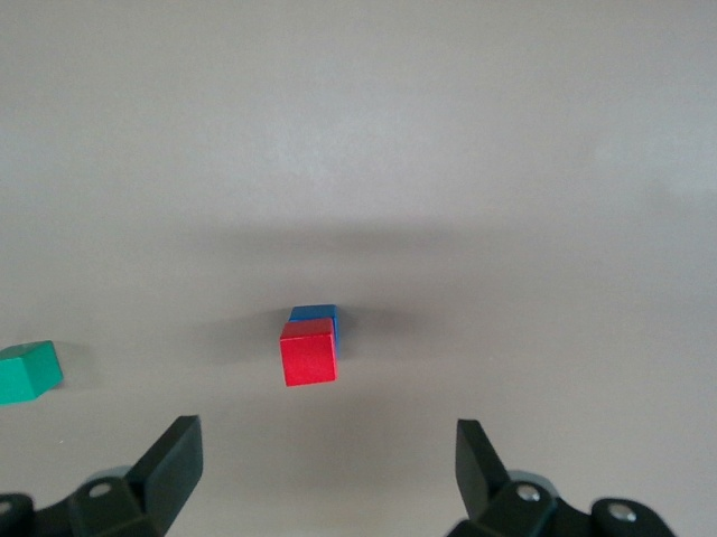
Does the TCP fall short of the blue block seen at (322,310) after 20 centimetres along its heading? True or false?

True

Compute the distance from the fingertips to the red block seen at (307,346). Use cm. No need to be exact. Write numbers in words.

Twenty-four centimetres

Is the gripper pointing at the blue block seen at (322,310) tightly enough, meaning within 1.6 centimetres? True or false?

False

